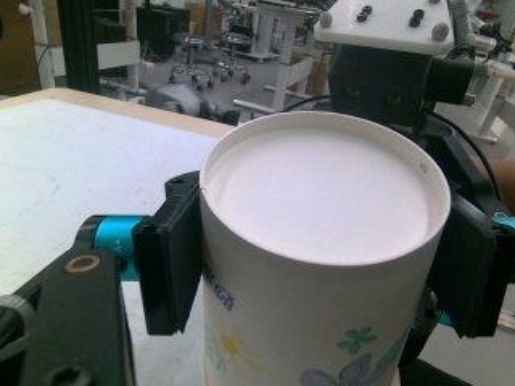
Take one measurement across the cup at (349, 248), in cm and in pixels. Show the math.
True span ~ 5.5 cm
Edges: (203, 248), (436, 248)
Span in the image = 436 - 203 = 233 px
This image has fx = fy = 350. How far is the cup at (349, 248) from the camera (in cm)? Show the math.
Depth = focal length * true span / span in the image = 350 * 5.5 / 233 = 8.3 cm
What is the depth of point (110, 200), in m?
0.329
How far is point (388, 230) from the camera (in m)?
0.082
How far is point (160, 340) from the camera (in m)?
0.212
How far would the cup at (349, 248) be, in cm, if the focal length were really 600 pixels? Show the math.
Depth = focal length * true span / span in the image = 600 * 5.5 / 233 = 14.2 cm
